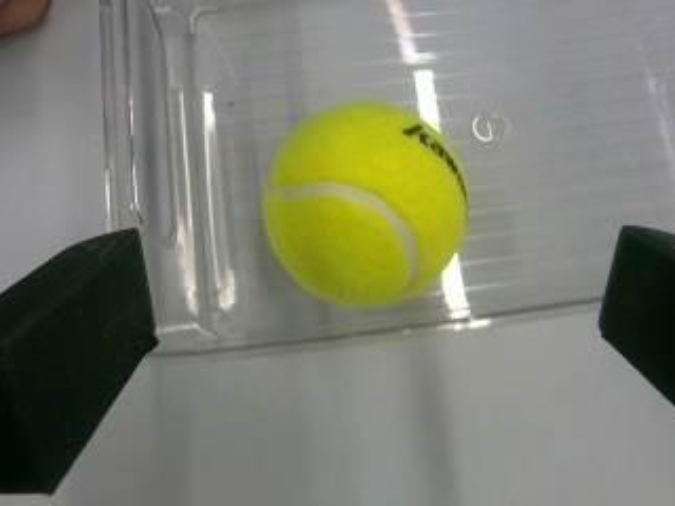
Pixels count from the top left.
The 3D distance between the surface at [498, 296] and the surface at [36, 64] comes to 23.3 cm.
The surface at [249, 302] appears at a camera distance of 18.8 cm.
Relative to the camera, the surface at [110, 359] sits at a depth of 7.1 cm.
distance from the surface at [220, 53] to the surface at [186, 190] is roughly 6.7 cm
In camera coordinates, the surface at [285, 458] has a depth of 17.9 cm.
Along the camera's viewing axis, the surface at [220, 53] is 20.9 cm out.
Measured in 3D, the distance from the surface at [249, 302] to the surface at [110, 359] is 11.8 cm.
